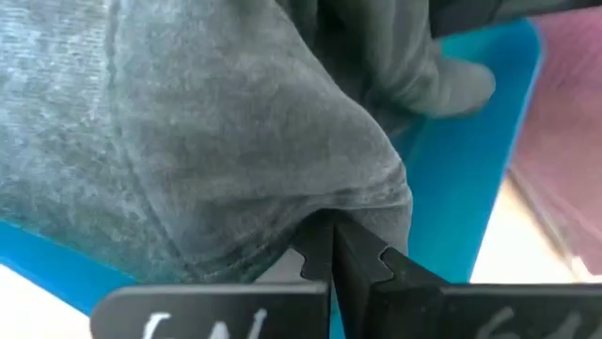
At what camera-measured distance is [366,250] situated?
73 mm

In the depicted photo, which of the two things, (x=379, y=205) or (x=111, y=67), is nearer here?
(x=111, y=67)

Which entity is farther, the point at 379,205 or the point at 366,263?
the point at 379,205

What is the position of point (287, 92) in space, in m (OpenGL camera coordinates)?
(-0.004, 0.021, -0.081)

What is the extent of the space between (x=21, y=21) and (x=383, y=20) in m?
0.10

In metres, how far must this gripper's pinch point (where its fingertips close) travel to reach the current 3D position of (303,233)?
0.03

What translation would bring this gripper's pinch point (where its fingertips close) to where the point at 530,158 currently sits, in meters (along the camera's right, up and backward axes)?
(0.145, 0.029, -0.096)

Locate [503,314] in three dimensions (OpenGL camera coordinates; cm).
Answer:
(2.3, -1.7, -3.5)

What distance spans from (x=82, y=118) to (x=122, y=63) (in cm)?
2.0

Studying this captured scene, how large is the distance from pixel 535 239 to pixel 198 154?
0.21 m

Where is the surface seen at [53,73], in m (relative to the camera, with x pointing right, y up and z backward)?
(-0.068, 0.027, -0.081)

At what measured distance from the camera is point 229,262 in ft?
0.31

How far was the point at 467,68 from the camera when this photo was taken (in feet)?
0.43

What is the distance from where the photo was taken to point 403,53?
0.11 meters

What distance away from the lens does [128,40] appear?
3.00 inches

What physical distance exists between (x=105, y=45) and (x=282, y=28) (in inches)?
1.82

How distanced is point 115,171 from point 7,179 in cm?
3.5

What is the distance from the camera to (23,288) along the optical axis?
0.12 metres

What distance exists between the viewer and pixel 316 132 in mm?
87

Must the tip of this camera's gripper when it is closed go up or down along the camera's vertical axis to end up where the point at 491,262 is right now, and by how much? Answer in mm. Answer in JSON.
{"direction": "down", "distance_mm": 33}

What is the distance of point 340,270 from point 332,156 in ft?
0.11

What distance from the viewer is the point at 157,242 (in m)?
0.09

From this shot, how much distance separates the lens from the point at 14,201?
0.299 ft

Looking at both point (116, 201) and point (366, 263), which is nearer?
point (366, 263)

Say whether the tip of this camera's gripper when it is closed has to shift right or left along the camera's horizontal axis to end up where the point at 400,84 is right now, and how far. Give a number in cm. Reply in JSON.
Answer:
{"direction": "right", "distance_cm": 2.7}
